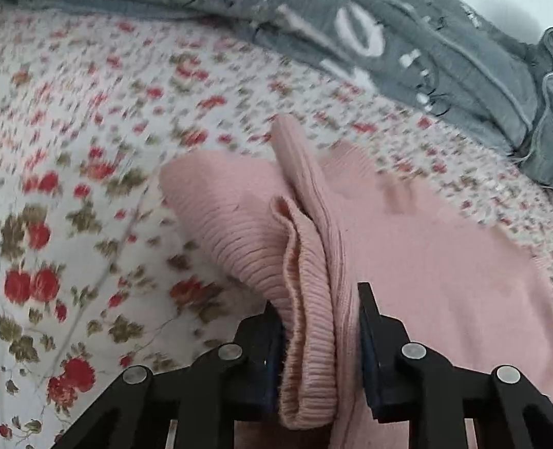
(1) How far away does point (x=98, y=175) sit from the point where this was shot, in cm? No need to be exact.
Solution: 21
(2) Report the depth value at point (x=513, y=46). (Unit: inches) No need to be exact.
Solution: 23
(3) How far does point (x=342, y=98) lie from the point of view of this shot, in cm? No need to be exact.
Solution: 42
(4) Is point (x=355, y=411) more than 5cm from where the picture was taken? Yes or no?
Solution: yes
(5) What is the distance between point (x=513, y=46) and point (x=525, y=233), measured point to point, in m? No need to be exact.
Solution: 0.60
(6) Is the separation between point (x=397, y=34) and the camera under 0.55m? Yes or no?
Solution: yes
